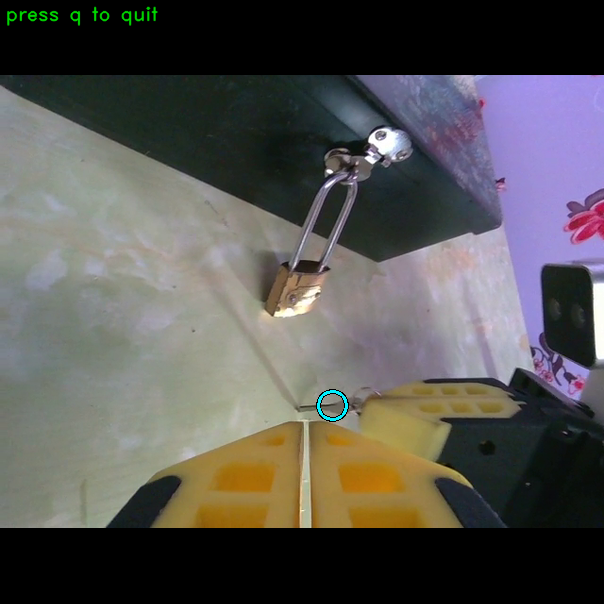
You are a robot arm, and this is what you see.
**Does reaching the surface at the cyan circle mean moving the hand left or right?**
Right.

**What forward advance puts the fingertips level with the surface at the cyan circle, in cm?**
7.9 cm.

